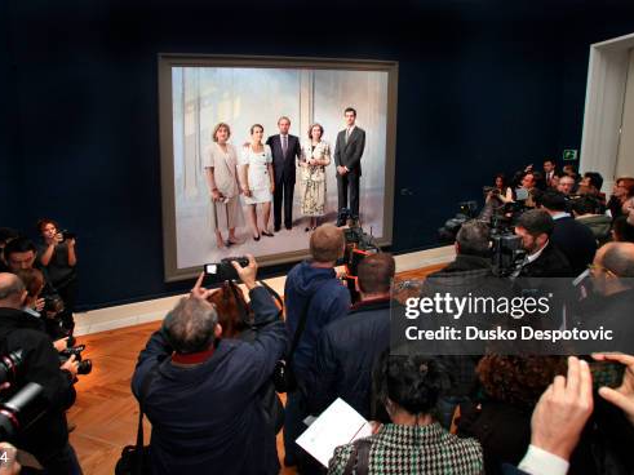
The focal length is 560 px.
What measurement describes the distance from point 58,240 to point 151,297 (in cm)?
162

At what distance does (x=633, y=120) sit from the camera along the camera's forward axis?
8008 mm

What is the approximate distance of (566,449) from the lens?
1.21 m

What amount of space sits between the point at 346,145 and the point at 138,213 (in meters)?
2.60

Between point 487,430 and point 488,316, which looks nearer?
point 487,430

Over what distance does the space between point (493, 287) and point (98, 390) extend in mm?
3173

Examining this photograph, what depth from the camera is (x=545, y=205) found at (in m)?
4.23

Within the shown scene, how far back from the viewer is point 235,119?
599 centimetres

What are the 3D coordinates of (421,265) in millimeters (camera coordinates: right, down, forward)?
(1479, 392, 7944)

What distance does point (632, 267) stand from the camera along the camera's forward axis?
2.69 meters

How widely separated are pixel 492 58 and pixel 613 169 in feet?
8.27

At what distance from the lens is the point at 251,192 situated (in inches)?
248

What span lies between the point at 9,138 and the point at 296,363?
350cm

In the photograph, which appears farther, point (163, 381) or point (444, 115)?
point (444, 115)

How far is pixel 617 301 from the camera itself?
2.48 m

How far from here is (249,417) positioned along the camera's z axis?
81.9 inches

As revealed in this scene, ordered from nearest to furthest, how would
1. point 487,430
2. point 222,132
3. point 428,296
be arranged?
1. point 487,430
2. point 428,296
3. point 222,132

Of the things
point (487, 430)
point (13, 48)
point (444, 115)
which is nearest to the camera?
point (487, 430)

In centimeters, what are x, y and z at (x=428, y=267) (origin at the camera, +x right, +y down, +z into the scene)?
(158, 43, 798)

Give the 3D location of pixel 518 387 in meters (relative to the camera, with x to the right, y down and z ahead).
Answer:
(0.59, 0.44, 1.65)

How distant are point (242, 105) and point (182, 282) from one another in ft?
6.65

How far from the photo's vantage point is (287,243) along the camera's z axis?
6.75 m

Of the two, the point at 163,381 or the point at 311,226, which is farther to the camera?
the point at 311,226
